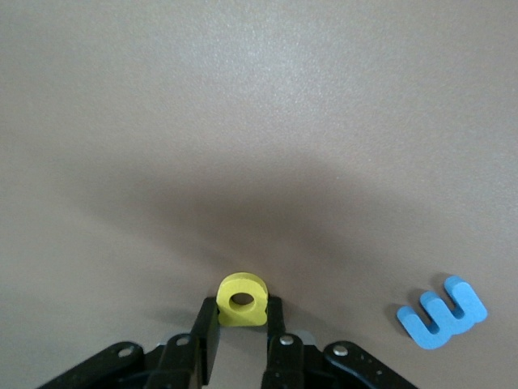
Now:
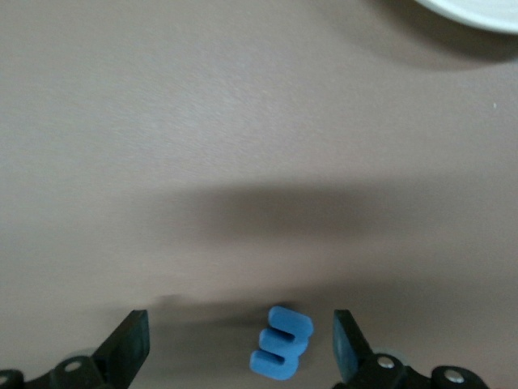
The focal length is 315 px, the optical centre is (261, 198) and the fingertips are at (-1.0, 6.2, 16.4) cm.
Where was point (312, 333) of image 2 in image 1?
[481, 320]
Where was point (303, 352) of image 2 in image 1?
[460, 333]
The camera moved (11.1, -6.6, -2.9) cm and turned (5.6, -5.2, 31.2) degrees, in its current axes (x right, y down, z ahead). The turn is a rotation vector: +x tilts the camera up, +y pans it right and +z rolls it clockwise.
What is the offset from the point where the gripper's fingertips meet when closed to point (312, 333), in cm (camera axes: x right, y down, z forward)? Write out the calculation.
In image 1: (481, 320)
Lens distortion: small
Corrected for the turn = (481, 320) rotated by (-5.6, 5.2, -31.2) degrees = (576, 210)
Parallax in x = 576 − 312 = 264 px
Pixels from centre = 576 − 261 = 315 px
Depth = (focal length × move right − pixels from centre × move ahead) / parallax = (315 × 11.1 − 315 × (-2.9)) / 264 = (3496.5 − (-913.5)) / 264 = 4410 / 264 = 16.7 cm
Right of the camera = (x − centre x) × depth / focal length = (312 − 261) × 16.7 / 315 = 2.7 cm
Down from the camera = (y − centre y) × depth / focal length = (333 − 198) × 16.7 / 315 = 7.2 cm
Offset = (right, down, depth) − fingertips = (2.7, 7.2, 16.7) − (-1.0, 6.2, 16.4) = (3.7, 1.0, 0.3) cm
Between the fingers? maybe
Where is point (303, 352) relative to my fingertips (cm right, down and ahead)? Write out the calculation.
In image 1: (460, 333)
Lens distortion: small
Corrected for the turn = (460, 333) rotated by (-5.6, 5.2, -31.2) degrees = (564, 234)
Parallax in x = 564 − 303 = 261 px
Pixels from centre = 564 − 261 = 303 px
Depth = (focal length × move right − pixels from centre × move ahead) / parallax = (315 × 11.1 − 303 × (-2.9)) / 261 = (3496.5 − (-878.7)) / 261 = 4375.2 / 261 = 16.8 cm
Right of the camera = (x − centre x) × depth / focal length = (303 − 261) × 16.8 / 315 = 2.2 cm
Down from the camera = (y − centre y) × depth / focal length = (352 − 198) × 16.8 / 315 = 8.2 cm
Offset = (right, down, depth) − fingertips = (2.2, 8.2, 16.8) − (-1.0, 6.2, 16.4) = (3.2, 2.0, 0.4) cm
Between the fingers? no
